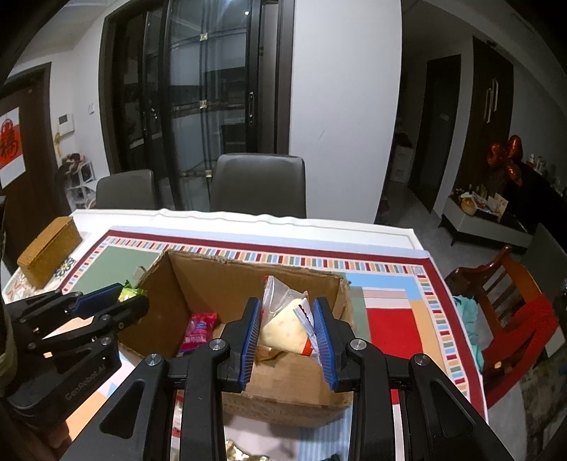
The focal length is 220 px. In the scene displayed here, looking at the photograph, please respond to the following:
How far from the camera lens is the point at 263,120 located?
117.5 centimetres

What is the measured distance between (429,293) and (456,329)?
4.23 inches

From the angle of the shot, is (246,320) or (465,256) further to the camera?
(465,256)

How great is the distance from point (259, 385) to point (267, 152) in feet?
4.296

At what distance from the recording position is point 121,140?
135.8 centimetres

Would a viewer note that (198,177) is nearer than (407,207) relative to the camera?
Yes

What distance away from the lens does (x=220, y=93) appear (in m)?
1.096

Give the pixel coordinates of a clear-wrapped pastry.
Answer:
(283, 326)

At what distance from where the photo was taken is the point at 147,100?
1139 millimetres

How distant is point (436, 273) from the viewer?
17.59 inches

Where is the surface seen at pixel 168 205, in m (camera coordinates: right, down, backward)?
(-1.057, -0.341, -1.723)

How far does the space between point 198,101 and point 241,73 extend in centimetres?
34.0

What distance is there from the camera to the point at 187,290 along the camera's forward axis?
0.295 metres

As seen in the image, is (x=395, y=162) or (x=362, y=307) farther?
(x=395, y=162)

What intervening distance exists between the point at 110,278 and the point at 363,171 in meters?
1.301

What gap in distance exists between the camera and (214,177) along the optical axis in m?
0.834

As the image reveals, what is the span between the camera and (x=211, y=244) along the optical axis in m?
0.517

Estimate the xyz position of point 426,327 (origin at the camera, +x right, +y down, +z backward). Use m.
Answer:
(0.264, 0.157, -0.329)
